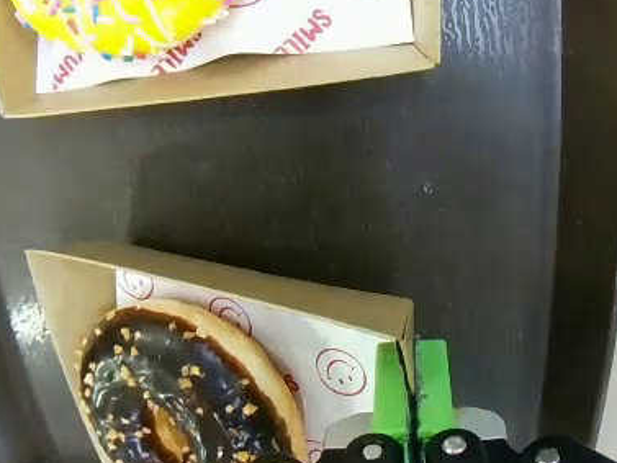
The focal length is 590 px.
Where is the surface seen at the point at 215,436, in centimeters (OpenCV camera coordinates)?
(-2.7, 5.9, 16.3)

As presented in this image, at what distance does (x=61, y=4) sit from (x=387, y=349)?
0.15 m

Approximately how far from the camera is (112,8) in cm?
17.0

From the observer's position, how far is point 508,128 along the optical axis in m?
0.20

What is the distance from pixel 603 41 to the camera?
171 millimetres

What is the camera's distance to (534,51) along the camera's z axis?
0.19 m

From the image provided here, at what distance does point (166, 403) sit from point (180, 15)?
0.12 meters

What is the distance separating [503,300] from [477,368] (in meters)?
0.03

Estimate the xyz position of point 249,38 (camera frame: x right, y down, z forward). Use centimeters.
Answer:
(-2.0, -6.2, 18.6)

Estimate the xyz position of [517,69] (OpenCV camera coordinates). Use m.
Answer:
(0.072, -0.056, 0.192)

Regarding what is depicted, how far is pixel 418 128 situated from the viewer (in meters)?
0.20

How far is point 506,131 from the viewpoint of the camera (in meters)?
0.20

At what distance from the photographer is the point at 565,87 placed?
0.19m

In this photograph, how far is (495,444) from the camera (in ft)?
0.35

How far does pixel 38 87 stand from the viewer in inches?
7.89

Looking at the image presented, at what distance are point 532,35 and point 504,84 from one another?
0.02 meters
